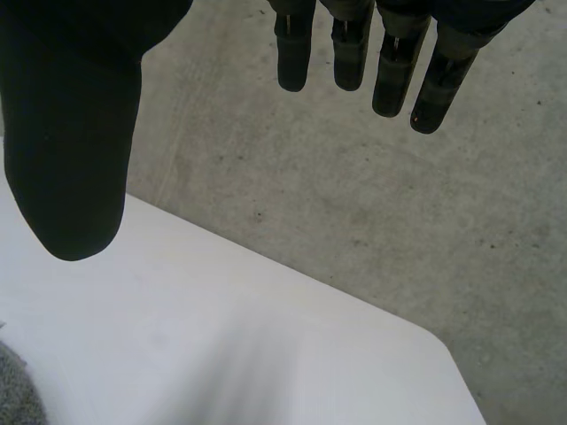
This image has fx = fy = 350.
Operator: I want the one farther from the camera, the point at (x=16, y=393) or the point at (x=487, y=406).
Robot: the point at (x=487, y=406)
Operator: Depth to the point at (x=267, y=386), please.
Robot: approximately 0.394m
Operator: In terms of distance to the camera, which is greater: the point at (x=529, y=98) or the point at (x=203, y=398)?
Robot: the point at (x=529, y=98)
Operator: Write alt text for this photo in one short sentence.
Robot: Dark robotic fingers hang over a white surface with a rounded corner, with a grey speckled floor beyond.
Operator: Is the point at (x=118, y=400) nearer to the camera than the point at (x=548, y=284), or the other way round?
Robot: the point at (x=118, y=400)
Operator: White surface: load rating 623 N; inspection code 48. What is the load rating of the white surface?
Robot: The white surface has a load rating of 623 N.
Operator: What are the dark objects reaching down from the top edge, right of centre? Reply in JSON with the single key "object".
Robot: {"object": "robotic gripper fingers"}
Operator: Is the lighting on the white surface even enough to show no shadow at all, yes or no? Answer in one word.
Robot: No
